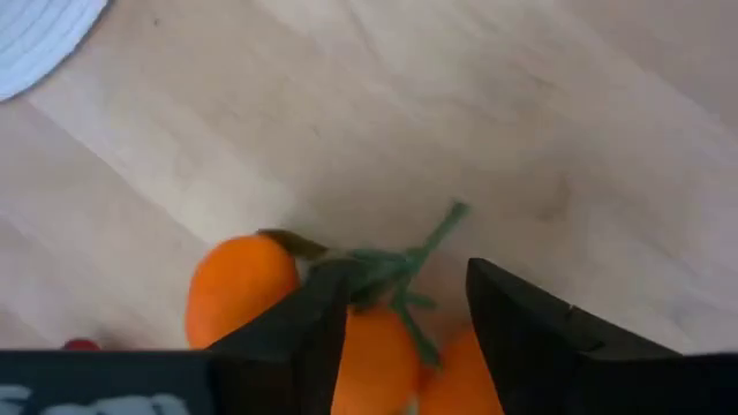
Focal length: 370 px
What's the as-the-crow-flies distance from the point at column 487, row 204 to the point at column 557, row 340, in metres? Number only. 0.063
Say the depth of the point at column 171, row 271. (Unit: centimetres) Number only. 17.0
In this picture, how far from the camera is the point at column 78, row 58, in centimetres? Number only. 14.7
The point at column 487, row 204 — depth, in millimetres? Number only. 120
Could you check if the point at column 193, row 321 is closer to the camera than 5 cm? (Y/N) N
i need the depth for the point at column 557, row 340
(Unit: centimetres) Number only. 6.3
